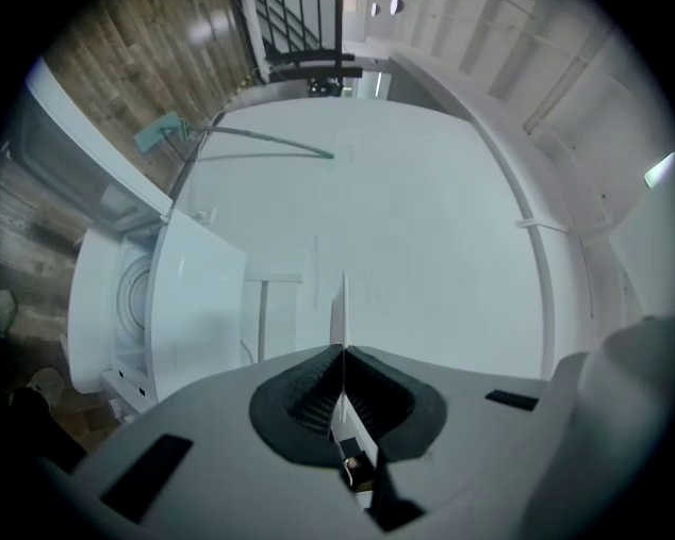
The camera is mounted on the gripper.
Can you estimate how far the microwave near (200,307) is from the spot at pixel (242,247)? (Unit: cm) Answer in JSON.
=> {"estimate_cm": 32.4}
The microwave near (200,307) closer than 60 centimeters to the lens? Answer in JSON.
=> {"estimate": true}
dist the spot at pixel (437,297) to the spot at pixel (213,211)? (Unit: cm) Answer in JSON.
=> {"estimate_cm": 96.6}
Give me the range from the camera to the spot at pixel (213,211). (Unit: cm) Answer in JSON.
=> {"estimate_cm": 58.3}
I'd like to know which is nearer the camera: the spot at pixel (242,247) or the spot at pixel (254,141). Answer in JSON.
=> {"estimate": "spot at pixel (242,247)"}
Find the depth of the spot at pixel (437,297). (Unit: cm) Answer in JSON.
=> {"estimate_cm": 50.8}
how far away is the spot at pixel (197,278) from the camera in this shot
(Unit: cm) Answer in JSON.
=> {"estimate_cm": 26.5}
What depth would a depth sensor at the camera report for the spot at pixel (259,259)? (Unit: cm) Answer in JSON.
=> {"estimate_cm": 53.4}
